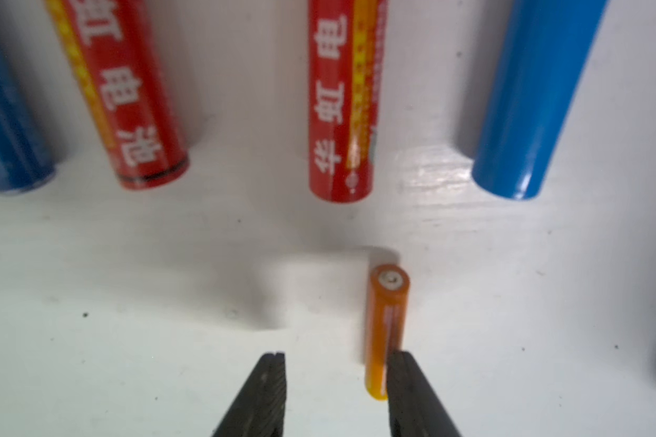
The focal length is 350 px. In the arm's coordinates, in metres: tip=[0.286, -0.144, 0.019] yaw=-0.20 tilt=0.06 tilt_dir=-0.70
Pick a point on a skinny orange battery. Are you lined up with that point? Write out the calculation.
Skinny orange battery: at (386, 322)
Spot straight below the gripper: (339, 330)
Gap right in the picture ≈ 0.012 m
Gap up in the picture ≈ 0.013 m
Picture right, in the arm's axes = (cos(yaw), sin(yaw)) = (cos(-0.20), sin(-0.20)) = (0.980, -0.199)
Picture up, in the arm's axes = (-sin(yaw), cos(yaw)) = (0.199, 0.980)
Move = gap right · picture right + gap up · picture up = 0.012 · (0.980, -0.199) + 0.013 · (0.199, 0.980) = (0.014, 0.010) m
New position = tip + move = (0.286, -0.144) + (0.014, 0.010) = (0.300, -0.134) m
Length of the move = √(0.014² + 0.010²) = 0.017 m
Lined up (within 0.02 m)? 0.017 < 0.02, so yes
